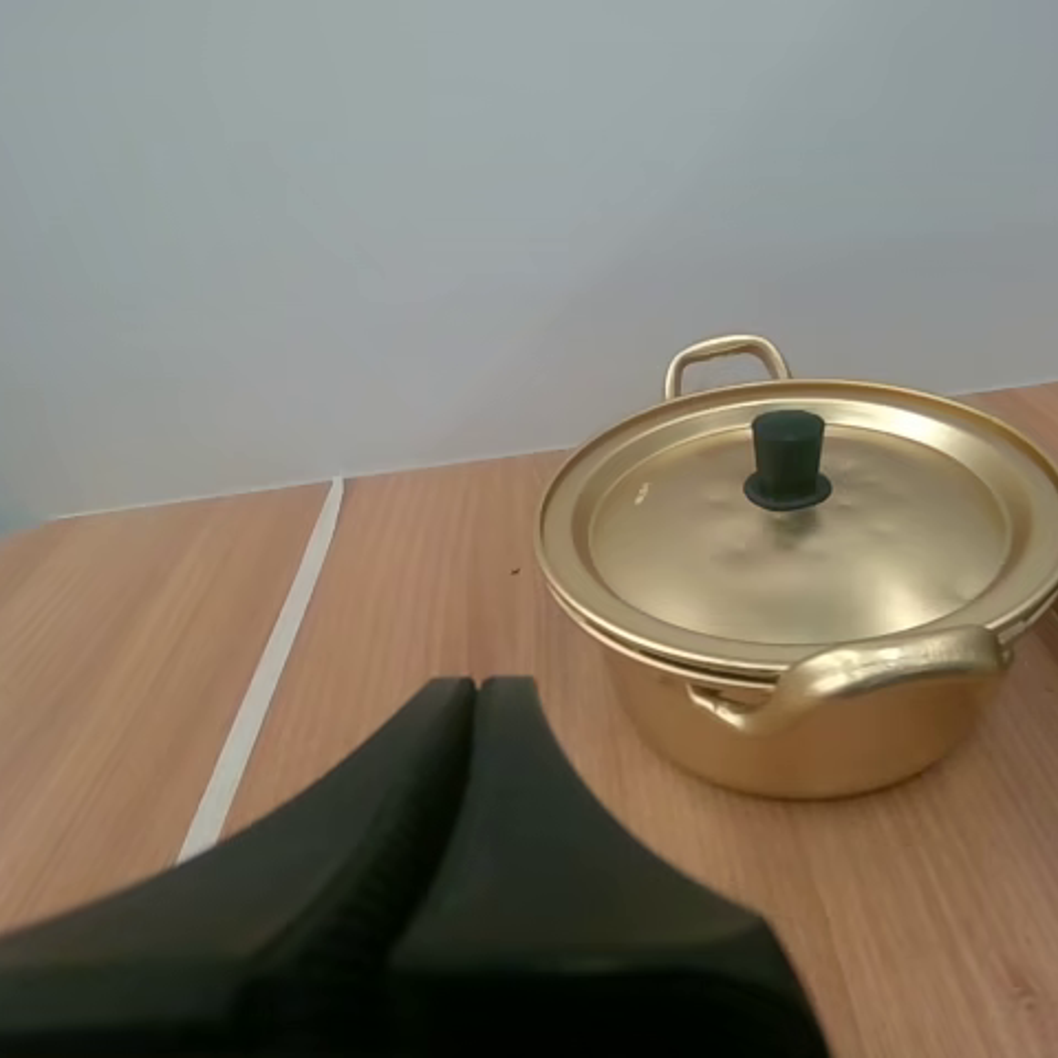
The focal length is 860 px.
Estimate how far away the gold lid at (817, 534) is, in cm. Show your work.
Real size ≈ 16.6 cm
Endpoints: (573, 456), (1046, 607)
Size in pixels = √((1046 − 573)² + (607 − 456)²) = 497 px
Depth = focal length × real size ÷ size in pixels = 860 × 16.6 ÷ 497 = 28.7 cm
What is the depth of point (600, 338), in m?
0.463
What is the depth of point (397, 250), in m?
0.432
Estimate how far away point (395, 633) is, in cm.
37.2
